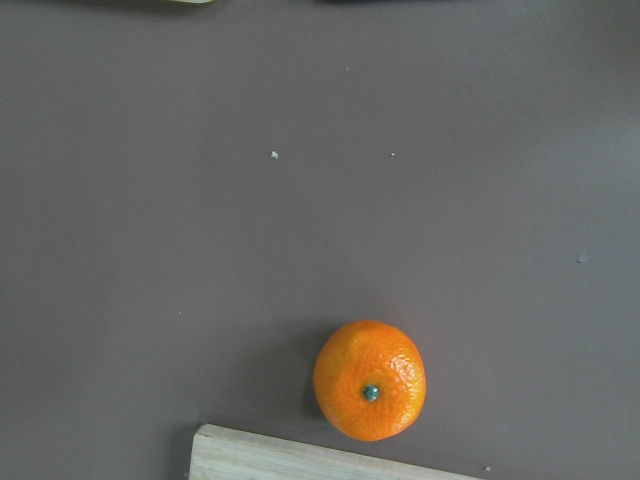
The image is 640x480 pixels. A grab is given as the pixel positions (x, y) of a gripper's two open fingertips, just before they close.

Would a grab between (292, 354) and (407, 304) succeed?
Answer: No

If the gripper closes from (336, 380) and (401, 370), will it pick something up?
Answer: No

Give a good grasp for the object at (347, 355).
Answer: [[301, 363], [440, 383]]

